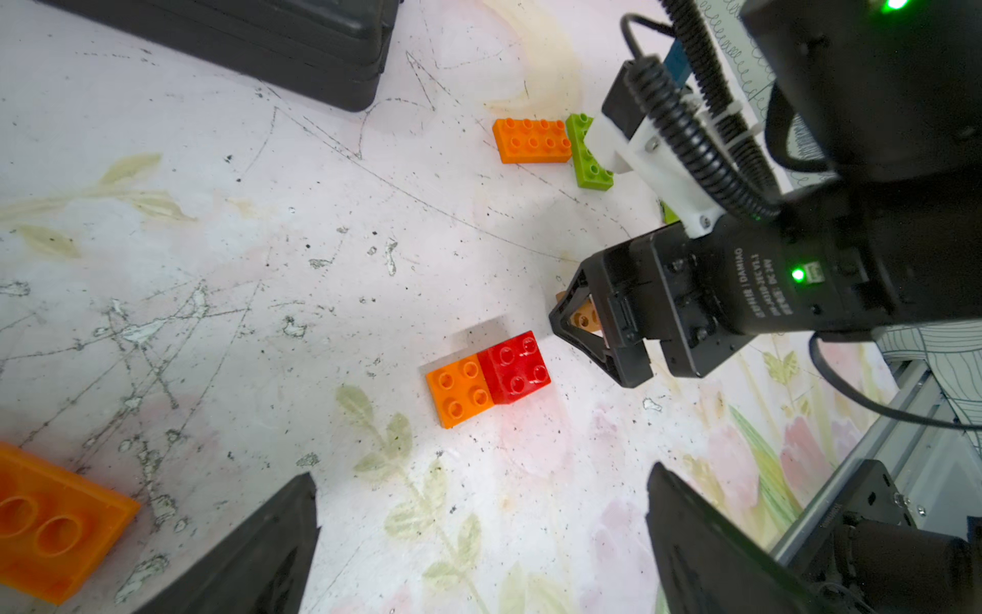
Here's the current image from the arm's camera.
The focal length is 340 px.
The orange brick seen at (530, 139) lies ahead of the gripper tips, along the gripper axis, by 23.0 cm.
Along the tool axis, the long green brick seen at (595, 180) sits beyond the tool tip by 23.9 cm.
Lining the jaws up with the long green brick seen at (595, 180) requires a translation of 9.4 cm right and 4.0 cm up.
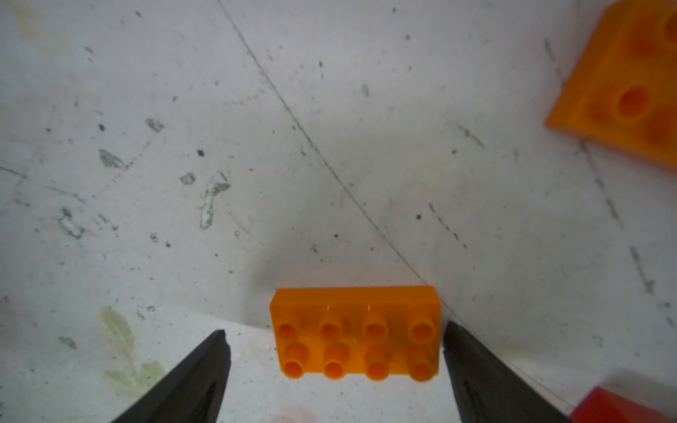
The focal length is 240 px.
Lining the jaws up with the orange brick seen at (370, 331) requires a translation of 1.2 cm right and 1.1 cm up.
